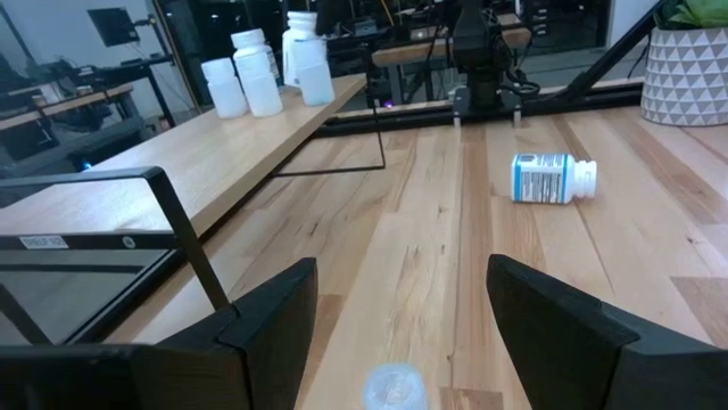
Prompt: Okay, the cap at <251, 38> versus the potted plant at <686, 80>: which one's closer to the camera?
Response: the cap

